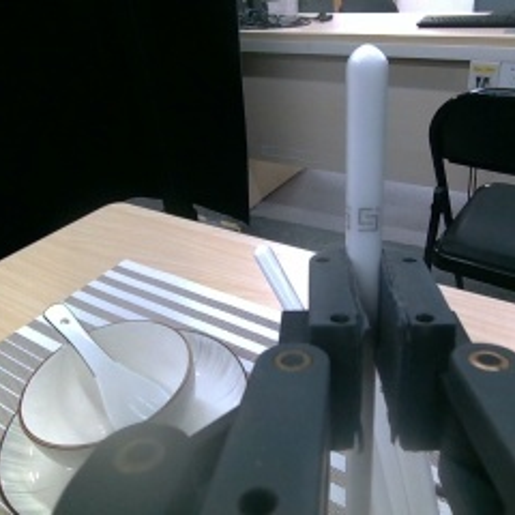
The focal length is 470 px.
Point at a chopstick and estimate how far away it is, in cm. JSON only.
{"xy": [365, 162], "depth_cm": 9.4}
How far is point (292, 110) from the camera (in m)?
1.77
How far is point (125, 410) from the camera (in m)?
0.34
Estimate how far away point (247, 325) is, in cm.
47.3
